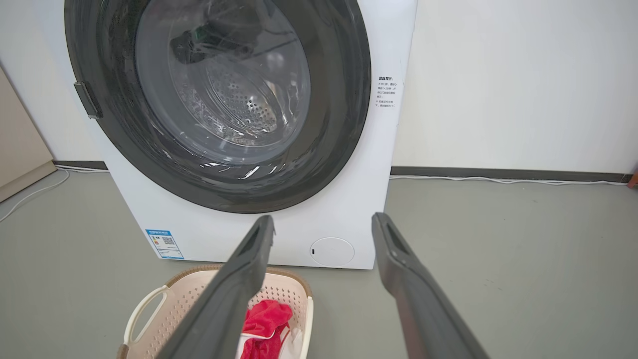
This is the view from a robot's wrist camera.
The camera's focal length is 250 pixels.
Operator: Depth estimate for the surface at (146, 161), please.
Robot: 47.5 centimeters.
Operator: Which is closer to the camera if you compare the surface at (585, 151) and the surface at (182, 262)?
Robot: The surface at (182, 262).
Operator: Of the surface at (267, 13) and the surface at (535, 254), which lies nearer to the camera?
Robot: The surface at (267, 13).
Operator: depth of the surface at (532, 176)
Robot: 95.0 centimeters.
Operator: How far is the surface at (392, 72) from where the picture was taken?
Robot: 38.0 centimeters.
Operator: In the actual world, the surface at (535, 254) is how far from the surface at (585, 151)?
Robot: 55.1 centimeters.
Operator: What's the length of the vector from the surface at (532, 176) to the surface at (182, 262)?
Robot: 129.2 centimeters.
